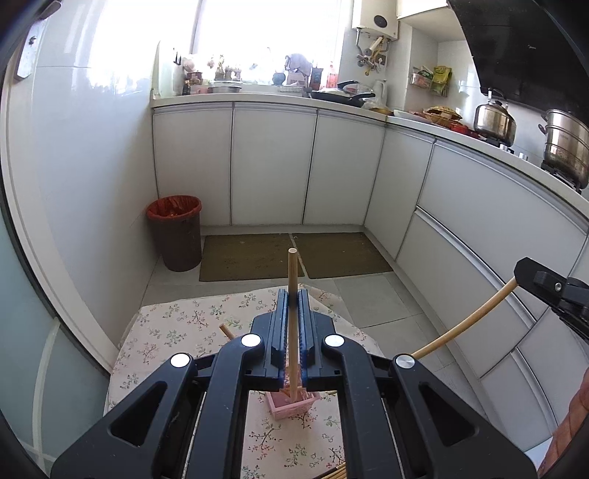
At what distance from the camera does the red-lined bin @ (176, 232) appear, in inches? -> 33.9 inches
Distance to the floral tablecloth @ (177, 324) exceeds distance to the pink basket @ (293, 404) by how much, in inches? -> 7.5 inches
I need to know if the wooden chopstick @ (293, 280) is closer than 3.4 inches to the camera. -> no
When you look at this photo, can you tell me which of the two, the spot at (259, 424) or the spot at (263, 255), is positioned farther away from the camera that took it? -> the spot at (263, 255)
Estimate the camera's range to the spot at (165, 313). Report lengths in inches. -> 18.9 inches
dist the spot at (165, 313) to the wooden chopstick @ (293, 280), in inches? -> 20.1 inches
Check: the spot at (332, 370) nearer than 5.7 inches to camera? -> yes
